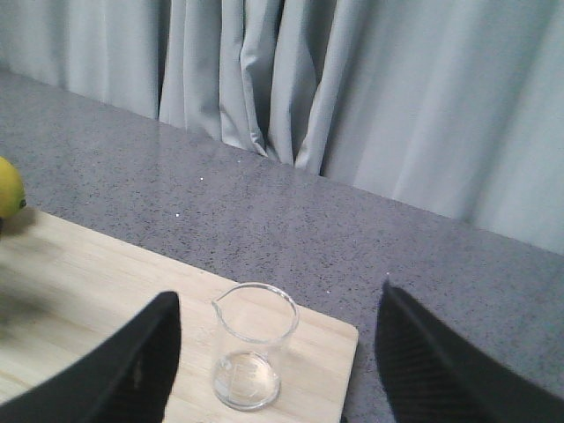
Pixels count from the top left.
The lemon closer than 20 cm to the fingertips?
No
